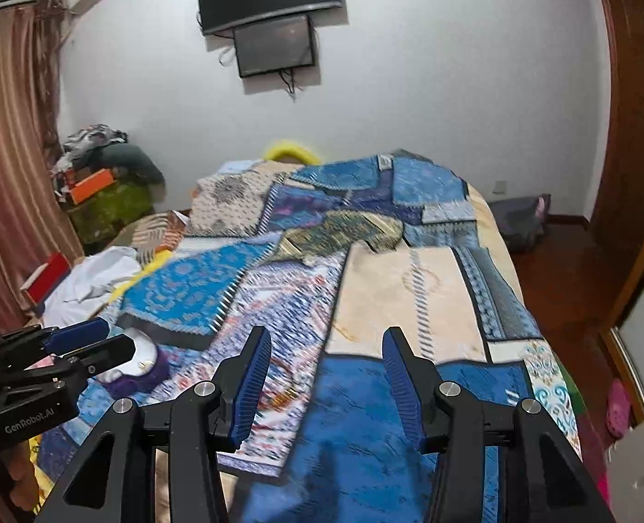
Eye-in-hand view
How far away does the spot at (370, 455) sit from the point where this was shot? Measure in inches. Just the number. 6.5
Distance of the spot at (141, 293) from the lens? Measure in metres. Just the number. 0.407
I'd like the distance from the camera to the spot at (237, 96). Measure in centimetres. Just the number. 131.6
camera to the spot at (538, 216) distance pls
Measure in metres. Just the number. 1.187
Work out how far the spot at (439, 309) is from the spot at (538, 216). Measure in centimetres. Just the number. 137.4
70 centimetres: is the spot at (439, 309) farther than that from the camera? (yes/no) no
